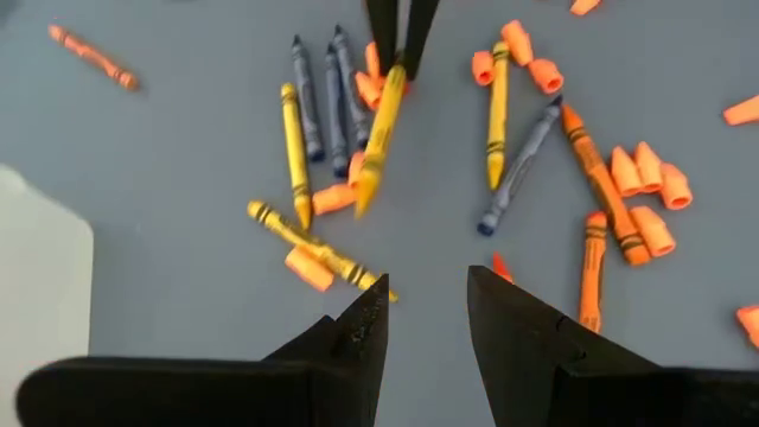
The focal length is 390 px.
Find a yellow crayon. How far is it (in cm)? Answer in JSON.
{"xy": [293, 134], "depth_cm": 21.7}
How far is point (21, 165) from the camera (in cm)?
23.7
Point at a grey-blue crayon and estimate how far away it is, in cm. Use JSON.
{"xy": [517, 170], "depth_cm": 19.7}
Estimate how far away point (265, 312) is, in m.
0.191
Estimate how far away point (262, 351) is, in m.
0.185
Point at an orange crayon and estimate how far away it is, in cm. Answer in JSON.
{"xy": [623, 225], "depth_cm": 18.1}
